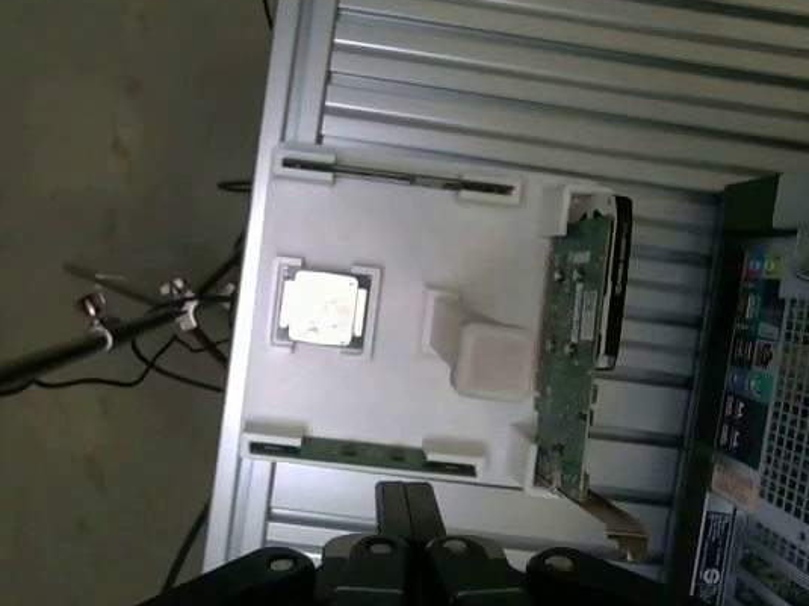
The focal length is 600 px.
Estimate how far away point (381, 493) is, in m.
0.143
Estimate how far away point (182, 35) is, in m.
1.212
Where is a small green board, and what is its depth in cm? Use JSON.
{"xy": [578, 254], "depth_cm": 32.5}
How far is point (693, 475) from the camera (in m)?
0.371
